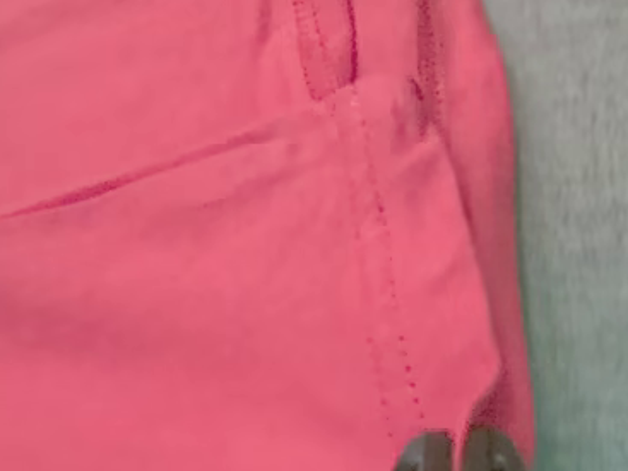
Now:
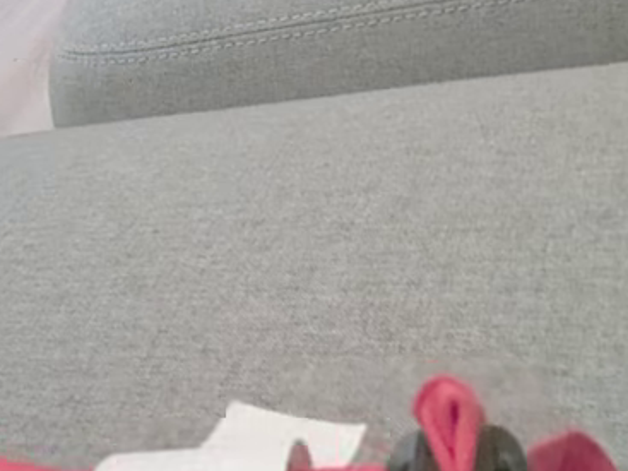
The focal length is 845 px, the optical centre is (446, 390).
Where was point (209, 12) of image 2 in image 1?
out of view
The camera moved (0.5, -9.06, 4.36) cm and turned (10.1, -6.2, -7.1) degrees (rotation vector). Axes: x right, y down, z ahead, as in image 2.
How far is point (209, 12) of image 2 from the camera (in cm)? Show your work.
Match in image 1: out of view, so can't triangulate
Estimated depth ~ 42.9 cm
